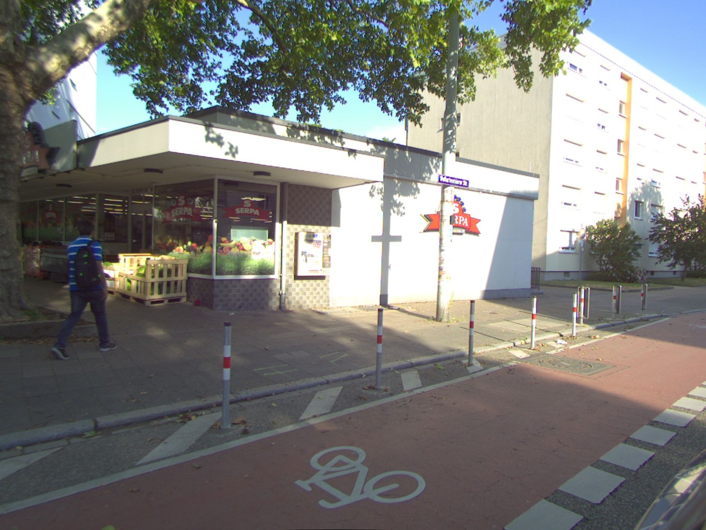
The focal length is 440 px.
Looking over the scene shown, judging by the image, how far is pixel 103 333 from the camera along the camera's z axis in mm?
6014

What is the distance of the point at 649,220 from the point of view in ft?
116

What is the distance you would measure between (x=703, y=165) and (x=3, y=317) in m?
53.1

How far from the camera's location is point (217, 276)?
952 cm

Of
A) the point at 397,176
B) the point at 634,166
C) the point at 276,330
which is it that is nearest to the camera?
the point at 276,330

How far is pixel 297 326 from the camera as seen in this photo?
8367mm

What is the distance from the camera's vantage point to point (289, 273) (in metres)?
10.6

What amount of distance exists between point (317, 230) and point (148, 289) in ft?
13.5

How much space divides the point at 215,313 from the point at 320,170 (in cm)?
363

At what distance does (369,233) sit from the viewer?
1202cm

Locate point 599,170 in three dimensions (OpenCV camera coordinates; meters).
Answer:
(16.59, -6.11, 30.13)

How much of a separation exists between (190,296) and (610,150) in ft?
103

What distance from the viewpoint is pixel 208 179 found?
33.8ft

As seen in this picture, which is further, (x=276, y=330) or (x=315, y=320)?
(x=315, y=320)

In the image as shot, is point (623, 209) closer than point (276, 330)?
No

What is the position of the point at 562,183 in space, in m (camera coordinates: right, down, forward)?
(12.87, -4.81, 27.41)

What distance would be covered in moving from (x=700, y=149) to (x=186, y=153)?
4990cm

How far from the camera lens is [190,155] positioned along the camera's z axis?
757 centimetres

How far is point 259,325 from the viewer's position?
332 inches

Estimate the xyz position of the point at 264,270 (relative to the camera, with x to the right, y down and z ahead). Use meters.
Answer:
(-2.08, 0.14, 10.18)

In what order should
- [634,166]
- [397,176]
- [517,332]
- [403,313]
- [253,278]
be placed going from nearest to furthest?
[517,332] < [253,278] < [403,313] < [397,176] < [634,166]

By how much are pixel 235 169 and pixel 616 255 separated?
88.0 ft

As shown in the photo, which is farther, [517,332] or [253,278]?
[253,278]
